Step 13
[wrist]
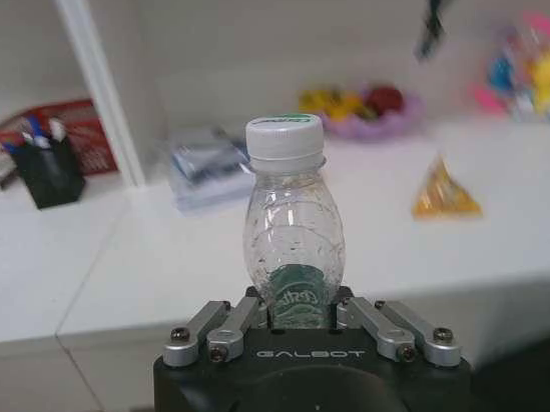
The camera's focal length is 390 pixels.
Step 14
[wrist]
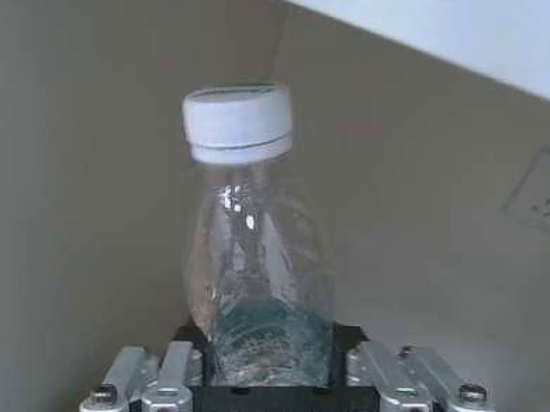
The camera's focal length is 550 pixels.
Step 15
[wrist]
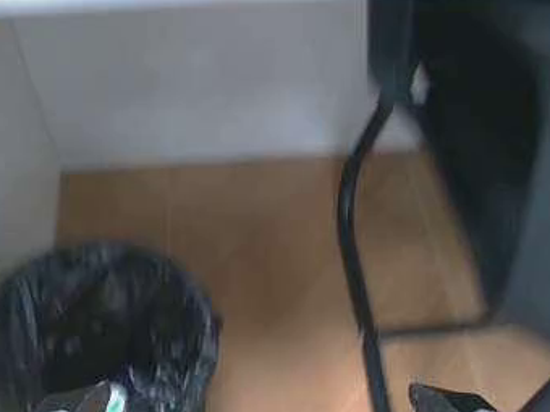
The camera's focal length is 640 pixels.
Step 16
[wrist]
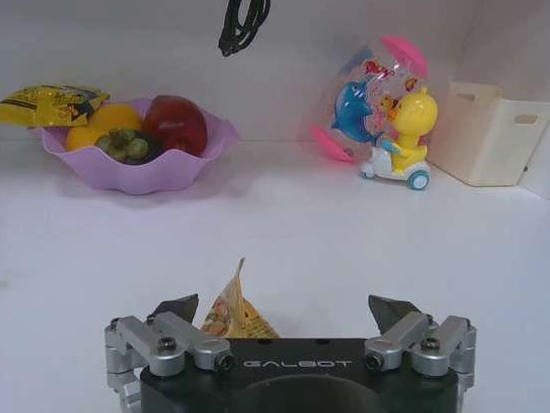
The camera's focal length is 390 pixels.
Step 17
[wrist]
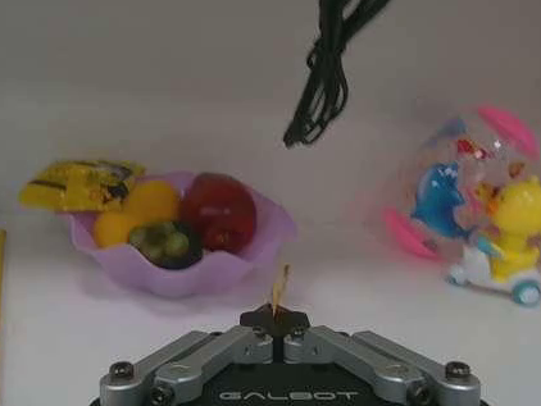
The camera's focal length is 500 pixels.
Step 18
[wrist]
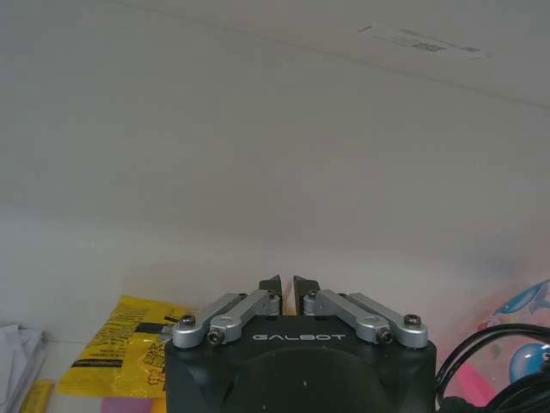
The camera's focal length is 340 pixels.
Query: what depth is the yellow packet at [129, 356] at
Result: 10.3 inches.
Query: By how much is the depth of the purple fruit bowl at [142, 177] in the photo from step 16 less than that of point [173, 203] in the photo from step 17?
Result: 4.9 inches.
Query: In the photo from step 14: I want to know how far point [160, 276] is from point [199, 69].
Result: 9.2 inches.
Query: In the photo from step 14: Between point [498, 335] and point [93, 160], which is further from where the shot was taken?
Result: Point [498, 335].
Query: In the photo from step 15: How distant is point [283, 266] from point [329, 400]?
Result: 9.0 inches.
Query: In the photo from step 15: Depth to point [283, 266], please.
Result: 38.9 inches.
